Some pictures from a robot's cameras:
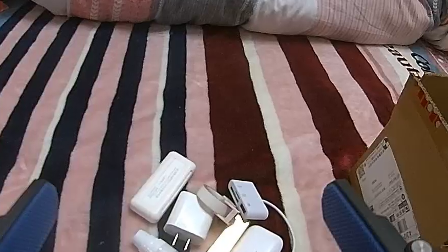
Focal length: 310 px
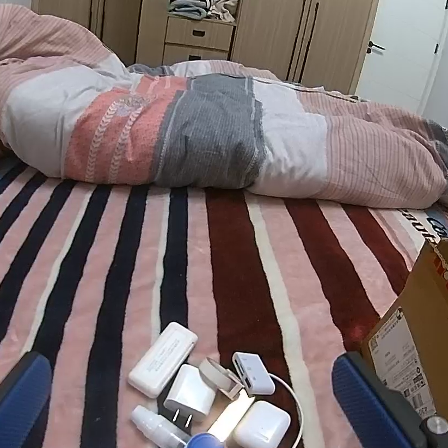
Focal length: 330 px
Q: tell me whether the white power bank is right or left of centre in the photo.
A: left
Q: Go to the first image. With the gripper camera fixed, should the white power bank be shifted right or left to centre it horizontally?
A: right
